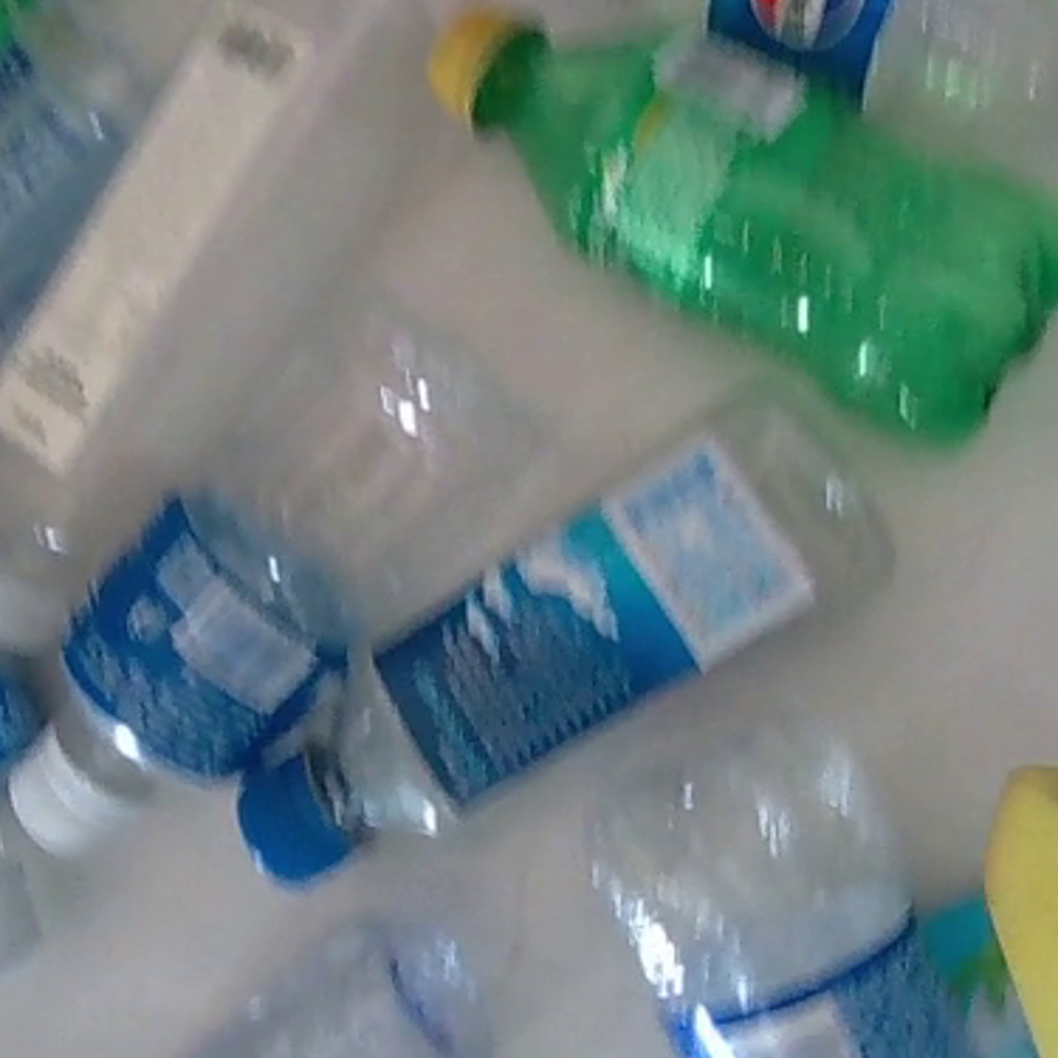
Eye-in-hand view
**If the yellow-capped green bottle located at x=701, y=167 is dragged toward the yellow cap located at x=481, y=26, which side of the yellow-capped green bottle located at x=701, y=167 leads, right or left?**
Left

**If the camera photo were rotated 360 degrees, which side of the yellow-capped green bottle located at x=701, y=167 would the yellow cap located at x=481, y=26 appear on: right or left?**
Left

